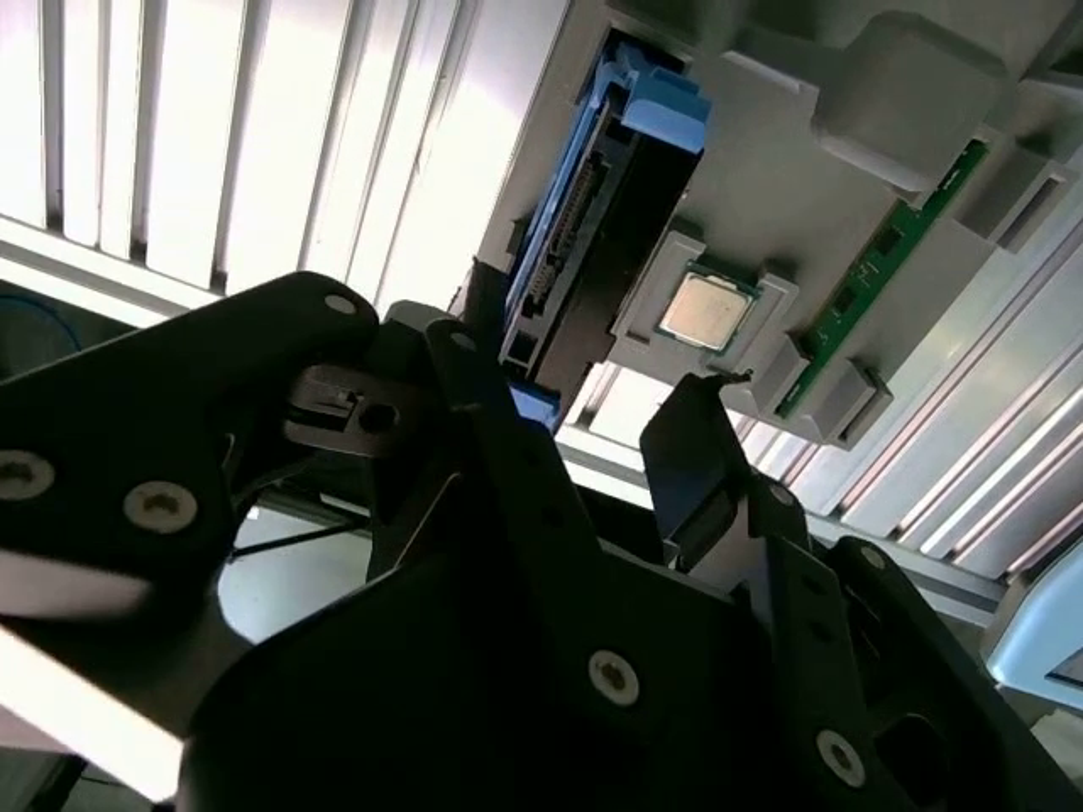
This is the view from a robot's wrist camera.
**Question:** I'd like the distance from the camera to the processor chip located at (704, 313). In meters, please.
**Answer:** Around 0.30 meters.

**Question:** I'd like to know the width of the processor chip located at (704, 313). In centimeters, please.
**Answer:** Around 3 centimeters.

